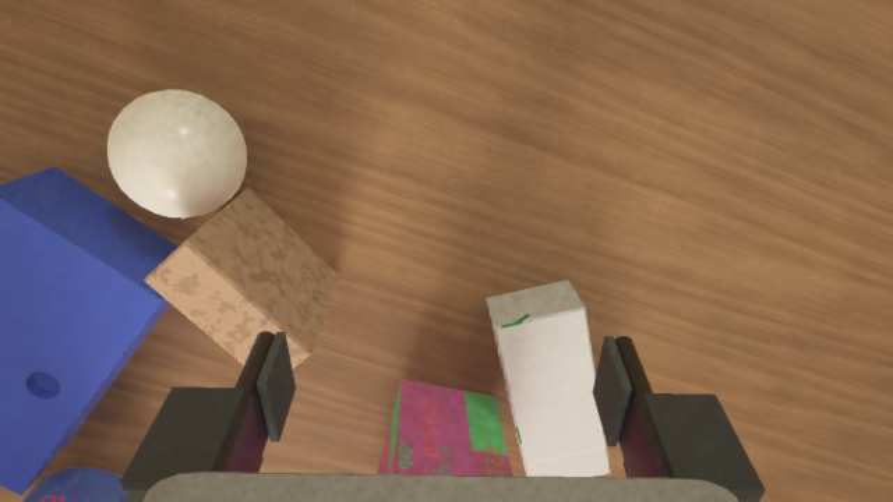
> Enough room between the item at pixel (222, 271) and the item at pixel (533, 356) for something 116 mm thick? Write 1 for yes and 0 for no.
0
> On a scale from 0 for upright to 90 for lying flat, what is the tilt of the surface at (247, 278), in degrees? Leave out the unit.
0
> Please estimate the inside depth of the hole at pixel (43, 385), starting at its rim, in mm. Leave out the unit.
4
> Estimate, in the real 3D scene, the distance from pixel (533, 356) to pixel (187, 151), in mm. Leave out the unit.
132
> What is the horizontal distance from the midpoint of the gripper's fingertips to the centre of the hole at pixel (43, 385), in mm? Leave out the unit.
137
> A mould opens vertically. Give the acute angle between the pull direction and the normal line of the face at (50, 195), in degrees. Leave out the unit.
90
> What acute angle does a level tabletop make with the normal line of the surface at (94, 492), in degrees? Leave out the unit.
0
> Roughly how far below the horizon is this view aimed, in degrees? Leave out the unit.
69
